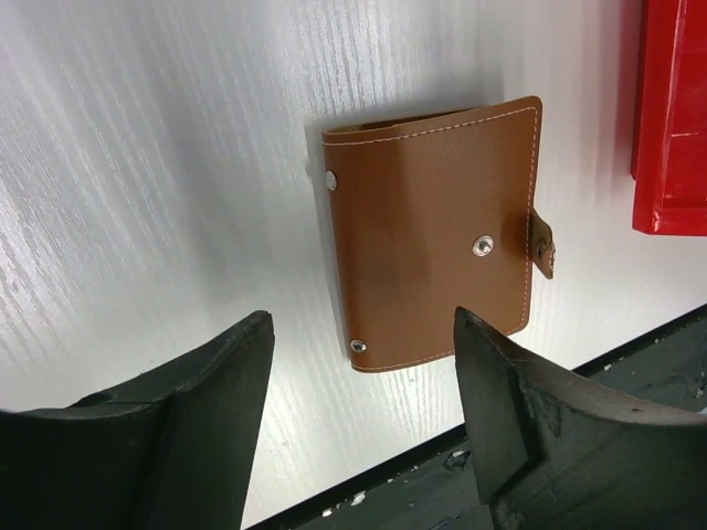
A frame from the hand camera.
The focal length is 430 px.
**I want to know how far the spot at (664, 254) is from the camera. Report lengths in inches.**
10 inches.

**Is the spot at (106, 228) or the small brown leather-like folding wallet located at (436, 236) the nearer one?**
The spot at (106, 228).

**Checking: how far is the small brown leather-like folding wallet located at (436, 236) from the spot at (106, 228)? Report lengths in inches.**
4 inches.

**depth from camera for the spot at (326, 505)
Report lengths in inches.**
9 inches.

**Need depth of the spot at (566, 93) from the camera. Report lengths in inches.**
7 inches.

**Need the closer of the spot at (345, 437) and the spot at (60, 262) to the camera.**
The spot at (60, 262).

